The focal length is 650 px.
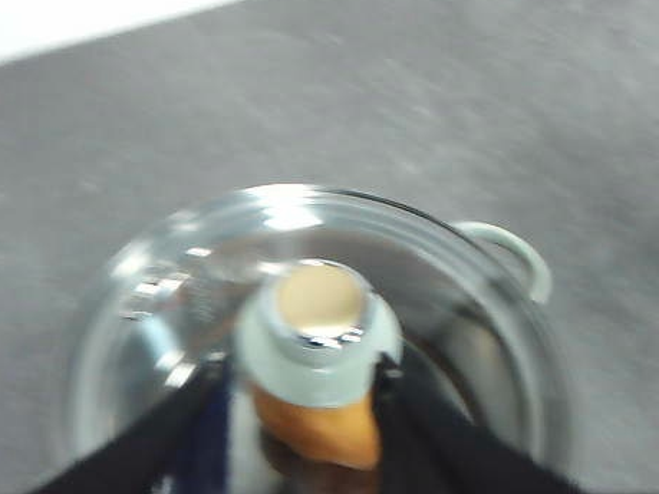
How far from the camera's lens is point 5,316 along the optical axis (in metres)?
0.502

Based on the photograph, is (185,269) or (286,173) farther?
(286,173)

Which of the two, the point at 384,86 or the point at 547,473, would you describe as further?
the point at 384,86

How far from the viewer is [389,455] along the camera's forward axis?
11.6cm

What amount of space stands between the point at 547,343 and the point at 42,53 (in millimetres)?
637

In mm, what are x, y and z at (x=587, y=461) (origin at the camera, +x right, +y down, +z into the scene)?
(166, 139, 431)

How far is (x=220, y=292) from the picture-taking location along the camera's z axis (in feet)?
1.277

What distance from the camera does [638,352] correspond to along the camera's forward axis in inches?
18.89

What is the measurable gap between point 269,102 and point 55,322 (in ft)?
0.977

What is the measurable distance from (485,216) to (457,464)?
0.489 meters

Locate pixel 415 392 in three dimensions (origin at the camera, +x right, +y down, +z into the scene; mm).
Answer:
(14, 24, 110)

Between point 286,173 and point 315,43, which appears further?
point 315,43

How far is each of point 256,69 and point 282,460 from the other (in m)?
0.449

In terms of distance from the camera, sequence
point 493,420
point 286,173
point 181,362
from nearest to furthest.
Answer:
point 493,420, point 181,362, point 286,173

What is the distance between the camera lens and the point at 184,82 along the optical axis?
0.677 m

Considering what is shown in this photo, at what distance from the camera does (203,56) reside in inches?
27.74

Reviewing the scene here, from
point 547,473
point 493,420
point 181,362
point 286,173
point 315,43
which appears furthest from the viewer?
point 315,43

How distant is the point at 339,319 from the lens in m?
0.260

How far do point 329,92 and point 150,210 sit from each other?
22.3cm

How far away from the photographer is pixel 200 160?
60.2 centimetres

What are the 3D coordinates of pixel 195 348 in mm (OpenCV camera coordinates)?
(-78, 59, 379)

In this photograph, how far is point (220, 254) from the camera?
381 millimetres

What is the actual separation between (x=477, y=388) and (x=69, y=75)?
561 mm
